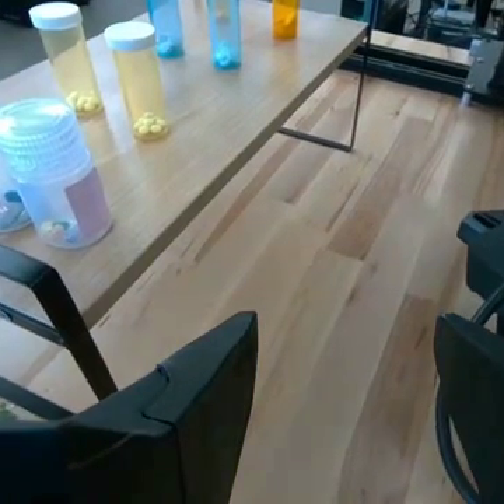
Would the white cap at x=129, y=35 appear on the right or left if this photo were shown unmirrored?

left

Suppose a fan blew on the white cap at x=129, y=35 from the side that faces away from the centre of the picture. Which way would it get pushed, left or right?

right

